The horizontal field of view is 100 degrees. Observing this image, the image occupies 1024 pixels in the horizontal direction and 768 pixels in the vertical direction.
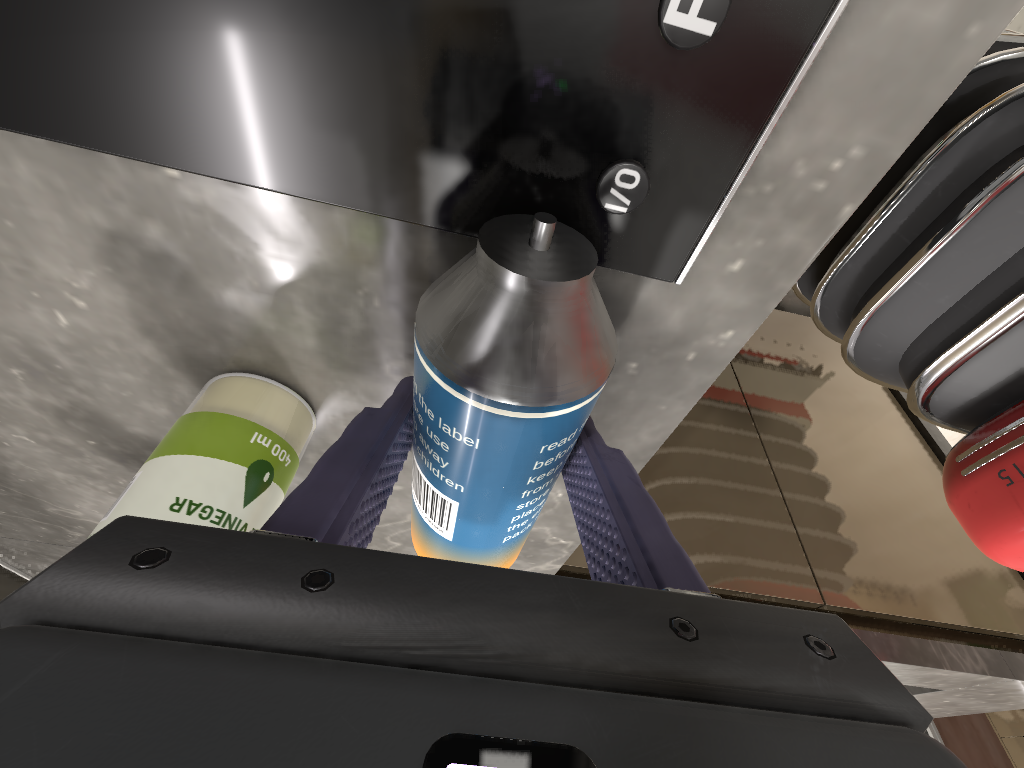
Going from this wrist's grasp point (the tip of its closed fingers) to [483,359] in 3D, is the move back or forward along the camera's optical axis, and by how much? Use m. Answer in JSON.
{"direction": "back", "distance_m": 0.091}

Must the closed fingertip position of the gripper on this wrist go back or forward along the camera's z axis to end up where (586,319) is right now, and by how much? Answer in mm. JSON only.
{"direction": "back", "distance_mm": 87}

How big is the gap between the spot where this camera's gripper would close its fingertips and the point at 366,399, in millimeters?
76

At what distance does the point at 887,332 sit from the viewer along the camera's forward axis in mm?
513

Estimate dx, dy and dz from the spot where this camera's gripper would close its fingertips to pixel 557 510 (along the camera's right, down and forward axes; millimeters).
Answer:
(42, 78, 107)

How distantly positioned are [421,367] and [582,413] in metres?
0.052

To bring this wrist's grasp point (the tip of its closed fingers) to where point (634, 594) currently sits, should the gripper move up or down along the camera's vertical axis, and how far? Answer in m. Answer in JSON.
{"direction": "down", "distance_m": 0.023}

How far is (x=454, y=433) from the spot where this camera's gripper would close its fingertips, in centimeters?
7.2

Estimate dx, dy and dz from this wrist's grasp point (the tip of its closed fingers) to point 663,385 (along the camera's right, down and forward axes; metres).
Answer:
(0.084, -0.014, 0.004)

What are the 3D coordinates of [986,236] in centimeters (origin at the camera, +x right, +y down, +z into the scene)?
(46.6, -14.5, 42.4)

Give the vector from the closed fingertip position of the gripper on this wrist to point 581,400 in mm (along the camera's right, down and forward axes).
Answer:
(30, -10, -81)

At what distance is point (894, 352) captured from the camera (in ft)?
1.701

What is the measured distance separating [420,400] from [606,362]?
0.062 metres

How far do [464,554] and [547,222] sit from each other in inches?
6.03

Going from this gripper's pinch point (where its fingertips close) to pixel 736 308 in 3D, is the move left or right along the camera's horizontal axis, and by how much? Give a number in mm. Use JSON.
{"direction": "right", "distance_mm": 101}

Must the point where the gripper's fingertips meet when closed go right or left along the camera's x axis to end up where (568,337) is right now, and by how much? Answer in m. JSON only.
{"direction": "right", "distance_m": 0.025}

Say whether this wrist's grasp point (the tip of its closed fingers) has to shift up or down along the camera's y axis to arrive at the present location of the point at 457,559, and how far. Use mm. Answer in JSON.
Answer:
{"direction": "down", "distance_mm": 70}

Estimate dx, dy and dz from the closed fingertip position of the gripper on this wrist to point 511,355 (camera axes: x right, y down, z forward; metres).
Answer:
(0.009, -0.022, -0.092)

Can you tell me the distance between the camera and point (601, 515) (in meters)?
0.128

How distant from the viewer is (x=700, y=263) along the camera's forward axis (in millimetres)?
162
